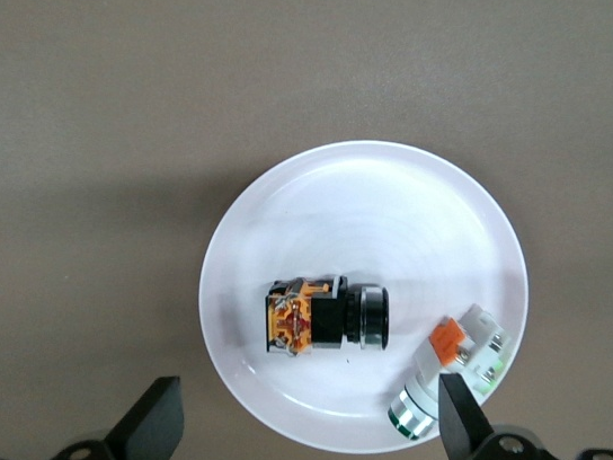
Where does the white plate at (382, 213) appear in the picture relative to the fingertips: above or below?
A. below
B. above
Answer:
B
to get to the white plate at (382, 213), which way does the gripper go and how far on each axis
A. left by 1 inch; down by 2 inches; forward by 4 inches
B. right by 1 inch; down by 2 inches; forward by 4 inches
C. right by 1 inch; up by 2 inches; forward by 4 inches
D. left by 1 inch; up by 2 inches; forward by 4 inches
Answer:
C
